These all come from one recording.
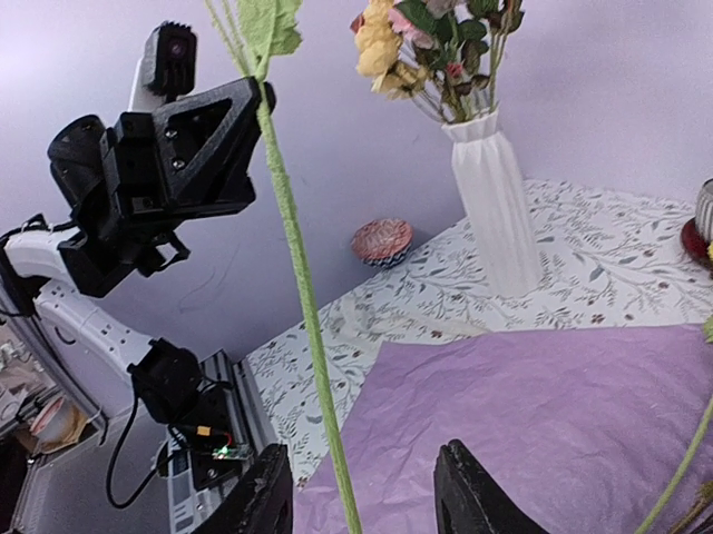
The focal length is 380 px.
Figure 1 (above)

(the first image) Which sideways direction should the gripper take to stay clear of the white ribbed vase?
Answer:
left
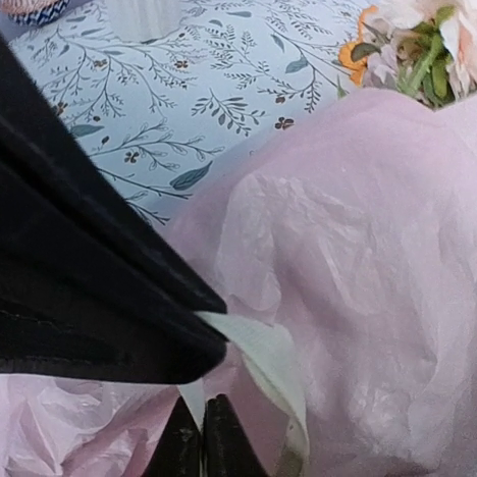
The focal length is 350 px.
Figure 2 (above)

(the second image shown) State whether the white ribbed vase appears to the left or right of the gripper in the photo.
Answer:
left
